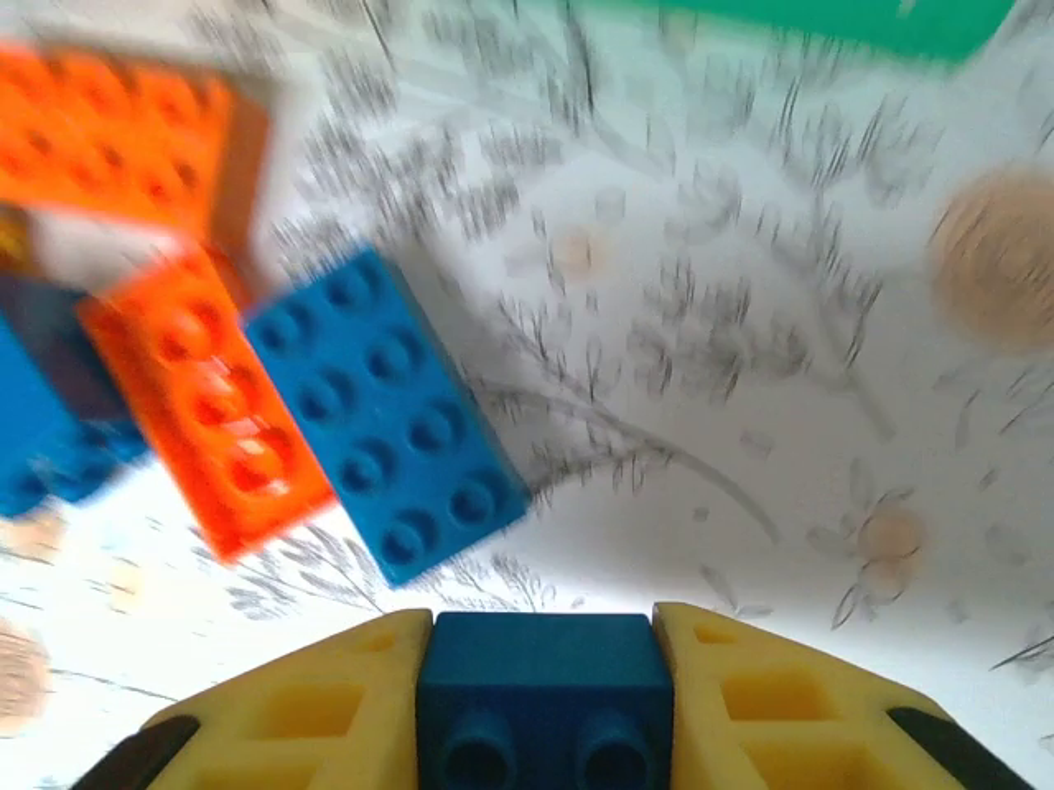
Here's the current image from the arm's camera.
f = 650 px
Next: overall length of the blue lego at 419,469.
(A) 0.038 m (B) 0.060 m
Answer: B
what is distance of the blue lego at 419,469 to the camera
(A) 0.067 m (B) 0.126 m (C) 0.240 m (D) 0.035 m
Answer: B
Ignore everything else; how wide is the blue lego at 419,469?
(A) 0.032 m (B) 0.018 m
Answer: A
